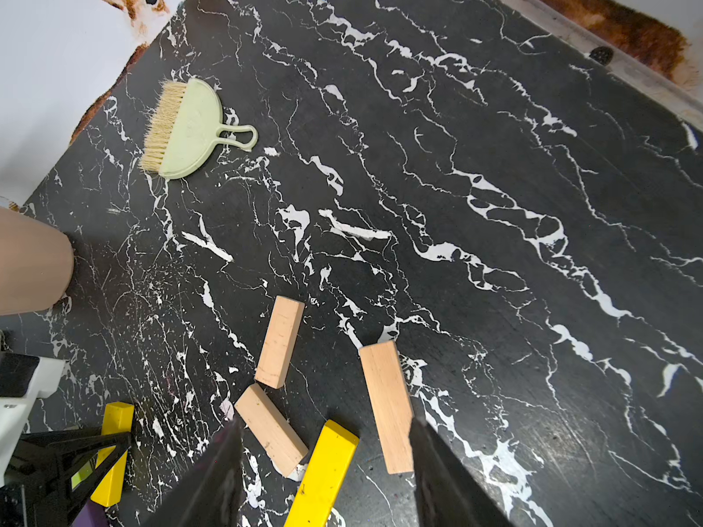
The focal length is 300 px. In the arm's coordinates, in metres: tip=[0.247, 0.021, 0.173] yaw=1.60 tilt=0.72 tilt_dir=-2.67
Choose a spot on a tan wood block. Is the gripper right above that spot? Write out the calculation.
Tan wood block: at (380, 357)
Going straight down, the gripper lands at: (397, 370)
Offset right in the picture: about -0.013 m
Offset up in the picture: about 0.008 m
Picture right, in the arm's axes = (cos(yaw), sin(yaw)) = (cos(1.60), sin(1.60)) = (-0.029, 1.000)
Picture up, in the arm's axes = (-sin(yaw), cos(yaw)) = (-1.000, -0.029)
Move = offset right * picture right + offset up * picture up = -0.013 * (-0.029, 1.000) + 0.008 * (-1.000, -0.029) = (-0.008, -0.013) m
Goal = tip + move = (0.247, 0.021) + (-0.008, -0.013) = (0.239, 0.008) m
Distance to move = sqrt((-0.008)^2 + (-0.013)^2) = 0.015 m
Lined up (within 0.02 m)? 0.015 < 0.02, so yes
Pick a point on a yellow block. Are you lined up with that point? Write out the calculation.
Yellow block: at (336, 445)
Going straight down, the gripper lands at: (397, 370)
Offset right in the picture: about -0.050 m
Offset up in the picture: about -0.058 m
Picture right, in the arm's axes = (cos(yaw), sin(yaw)) = (cos(1.60), sin(1.60)) = (-0.029, 1.000)
Picture up, in the arm's axes = (-sin(yaw), cos(yaw)) = (-1.000, -0.029)
Move = offset right * picture right + offset up * picture up = -0.050 * (-0.029, 1.000) + (-0.058) * (-1.000, -0.029) = (0.059, -0.048) m
Goal = tip + move = (0.247, 0.021) + (0.059, -0.048) = (0.306, -0.027) m
Distance to move = sqrt(0.059^2 + (-0.048)^2) = 0.076 m
Lined up (within 0.02 m)? 0.076 >= 0.02, so no
